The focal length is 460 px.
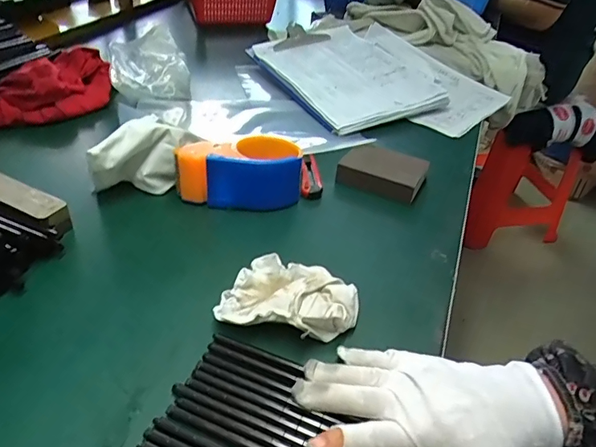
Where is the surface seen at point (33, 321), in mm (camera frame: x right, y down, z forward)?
(-219, 81, 383)

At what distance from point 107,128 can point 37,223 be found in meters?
0.301

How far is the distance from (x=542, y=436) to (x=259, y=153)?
390 millimetres

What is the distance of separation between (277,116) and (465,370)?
0.505 metres

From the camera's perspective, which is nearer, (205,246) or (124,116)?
(205,246)

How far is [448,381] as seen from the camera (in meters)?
0.319

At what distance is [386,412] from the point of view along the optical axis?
0.306m

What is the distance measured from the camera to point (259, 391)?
333mm

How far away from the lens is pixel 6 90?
636 mm

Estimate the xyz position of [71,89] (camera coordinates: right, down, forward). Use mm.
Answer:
(-326, -193, 665)

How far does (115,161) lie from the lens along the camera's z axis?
0.481 meters

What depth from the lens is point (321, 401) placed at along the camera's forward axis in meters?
0.314

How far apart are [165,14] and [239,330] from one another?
3.703ft

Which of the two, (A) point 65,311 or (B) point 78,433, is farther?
(A) point 65,311

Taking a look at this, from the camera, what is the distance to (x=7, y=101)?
0.632m

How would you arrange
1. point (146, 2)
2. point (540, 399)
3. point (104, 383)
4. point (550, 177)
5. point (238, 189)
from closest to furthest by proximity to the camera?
point (540, 399) < point (104, 383) < point (238, 189) < point (146, 2) < point (550, 177)

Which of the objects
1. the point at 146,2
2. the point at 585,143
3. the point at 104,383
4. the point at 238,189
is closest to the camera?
the point at 104,383

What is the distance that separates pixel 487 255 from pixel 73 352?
4.915ft

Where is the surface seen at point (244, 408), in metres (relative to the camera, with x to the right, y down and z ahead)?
(-0.037, 0.129, 0.323)

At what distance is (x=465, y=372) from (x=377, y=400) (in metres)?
0.070

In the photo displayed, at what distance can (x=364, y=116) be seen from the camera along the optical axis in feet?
2.276

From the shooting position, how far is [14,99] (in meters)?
0.632

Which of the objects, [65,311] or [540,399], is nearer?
[540,399]
